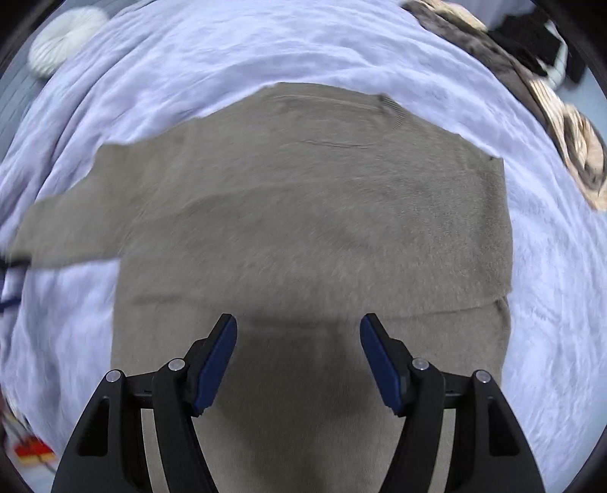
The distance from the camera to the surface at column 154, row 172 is 7.9 in.
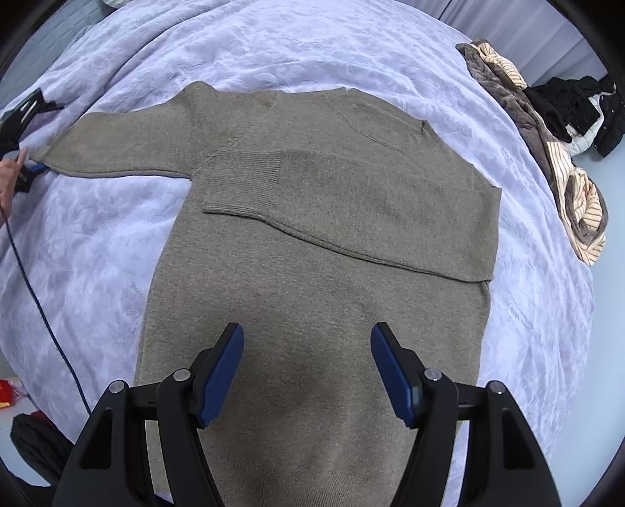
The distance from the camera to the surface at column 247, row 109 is 10.3 in.
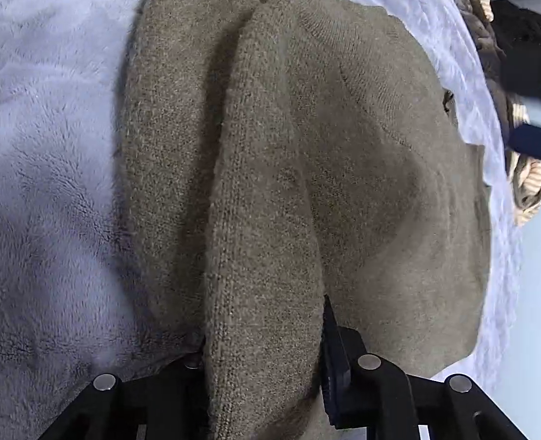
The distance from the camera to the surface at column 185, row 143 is 4.5 in.
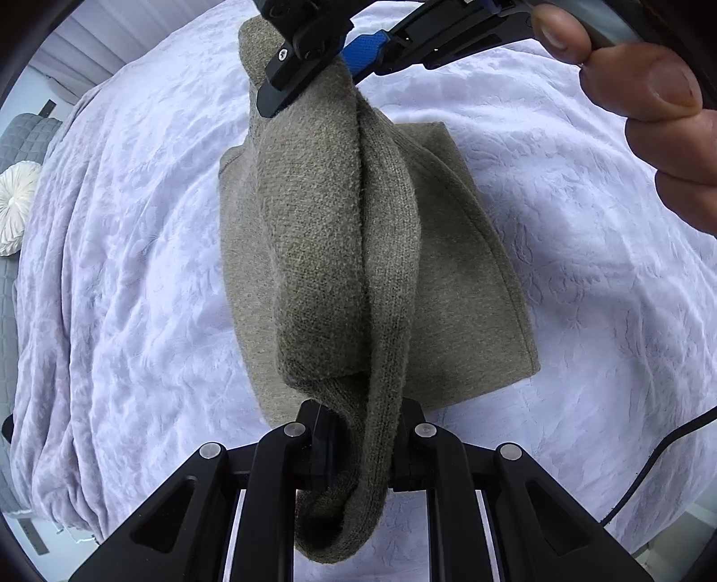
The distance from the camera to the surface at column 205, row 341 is 9.7 in.
